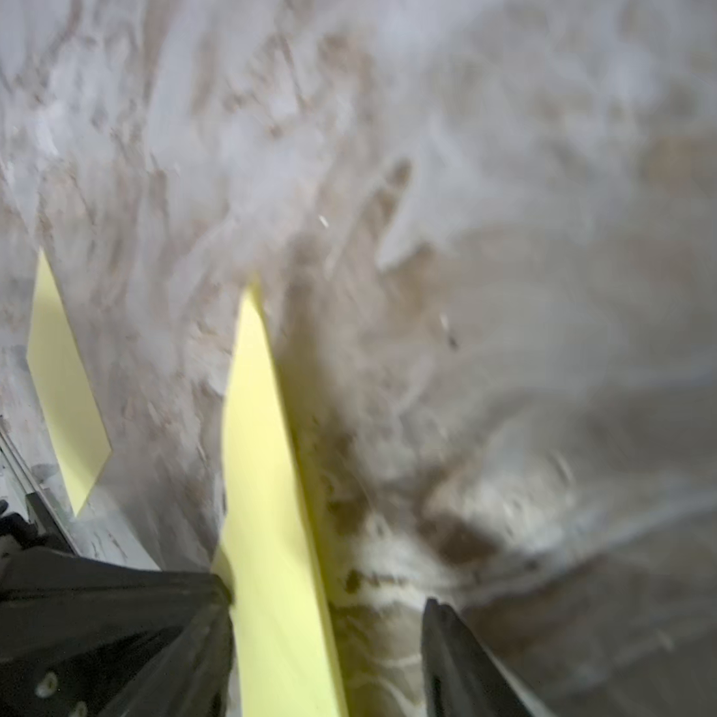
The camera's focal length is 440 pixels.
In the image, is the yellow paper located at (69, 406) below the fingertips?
no

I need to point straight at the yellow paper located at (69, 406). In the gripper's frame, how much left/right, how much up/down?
left by 18.9 cm and down by 7.0 cm

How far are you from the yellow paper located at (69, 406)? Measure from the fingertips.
about 29.1 cm

